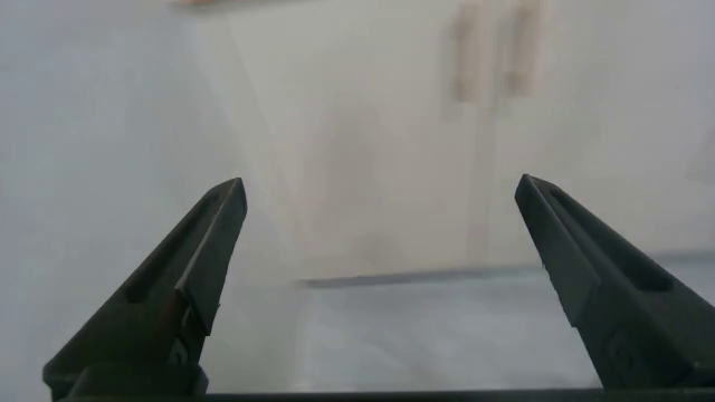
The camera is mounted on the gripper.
Question: Looking at this photo, what's the depth of point 669,158, in mm? A rough figure will do. Number only.
Answer: 641

Question: From the viewpoint of this shot, is point 646,54 under 1000 mm away?
Answer: Yes

Question: From where this photo was taken, how far away is point 76,145, in mm? A rough figure will do. Number only.
Answer: 390

